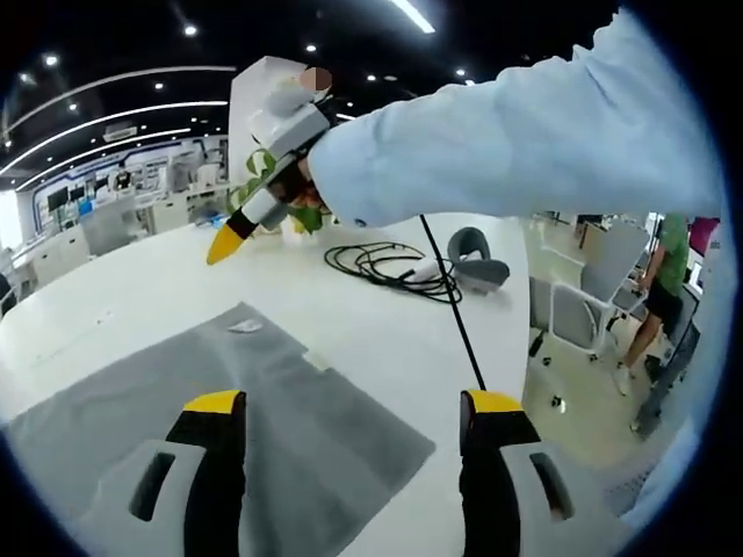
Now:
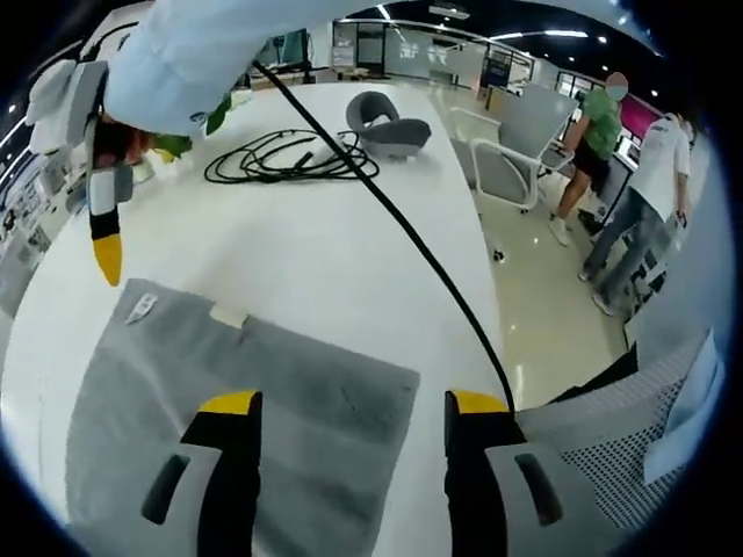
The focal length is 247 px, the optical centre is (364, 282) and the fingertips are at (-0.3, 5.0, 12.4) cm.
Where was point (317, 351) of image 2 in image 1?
[371, 406]
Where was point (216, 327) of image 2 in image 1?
[303, 364]
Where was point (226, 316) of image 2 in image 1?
[314, 361]
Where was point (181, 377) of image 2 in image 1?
[259, 383]
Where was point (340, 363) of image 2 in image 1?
[383, 419]
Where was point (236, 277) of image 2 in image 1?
[331, 340]
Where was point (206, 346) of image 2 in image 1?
[288, 372]
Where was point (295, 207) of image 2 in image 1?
[391, 309]
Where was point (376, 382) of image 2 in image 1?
[402, 439]
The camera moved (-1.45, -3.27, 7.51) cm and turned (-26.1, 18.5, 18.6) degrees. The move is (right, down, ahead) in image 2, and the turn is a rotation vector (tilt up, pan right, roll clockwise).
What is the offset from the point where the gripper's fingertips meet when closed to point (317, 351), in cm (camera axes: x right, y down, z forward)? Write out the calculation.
Match in image 1: (371, 406)
Lens distortion: too large to triangulate
Depth by eye ≈ 17.9 cm
Right of the camera ≈ -3.5 cm
Down from the camera ≈ 5.2 cm
Offset = (right, down, depth) - fingertips = (-3.5, 5.2, 17.9) - (-0.3, 5.0, 12.4) = (-3.2, 0.2, 5.5) cm
Is that point where the fingertips would close? no
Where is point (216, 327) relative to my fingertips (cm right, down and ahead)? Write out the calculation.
Match in image 1: (303, 364)
Lens distortion: significant, but it mostly cancels in the depth
With the camera's turn undone = (303, 364) rotated by (26.1, -18.5, -18.6) degrees = (230, 282)
Shift in y = 282 - 327 = -45 px
Pixels from centre = 282 - 282 = 0 px
Depth = (focal length × move down - pixels from centre × move ahead) / shift = (247 × (-3.27) - 0 × 7.51) / (-45) = (-807.69 - 0) / (-45) = -807.69 / (-45) = 17.9 cm
Right of the camera ≈ -12.4 cm
Down from the camera ≈ 3.8 cm
Offset = (right, down, depth) - fingertips = (-12.4, 3.8, 17.9) - (-0.3, 5.0, 12.4) = (-12.1, -1.2, 5.5) cm
Is that point where the fingertips would close? no
